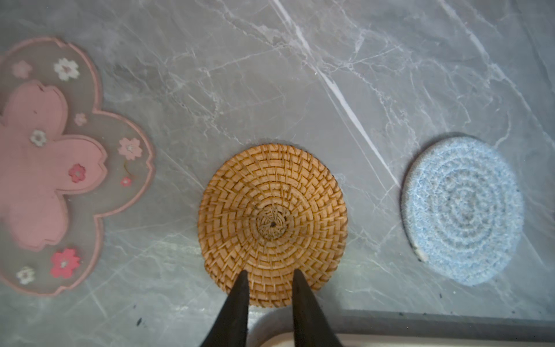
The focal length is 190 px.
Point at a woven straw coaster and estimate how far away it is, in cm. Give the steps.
Pixel: (272, 213)
Opposite edges: (198, 225), (346, 225)
Apparent size = 346 - 198 = 148 px
True size ≈ 10.6 cm
Depth = focal length · true size / apparent size = 190 · 10.6 / 148 = 13.6 cm
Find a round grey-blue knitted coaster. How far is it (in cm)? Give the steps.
Pixel: (461, 200)
Opposite edges: (434, 270), (491, 147)
Apparent size = √((491 - 434)² + (270 - 147)²) = 136 px
True size ≈ 10.3 cm
Depth = focal length · true size / apparent size = 190 · 10.3 / 136 = 14.4 cm
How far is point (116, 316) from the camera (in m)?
0.130
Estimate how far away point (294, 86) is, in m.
0.147
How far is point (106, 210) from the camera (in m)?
0.131
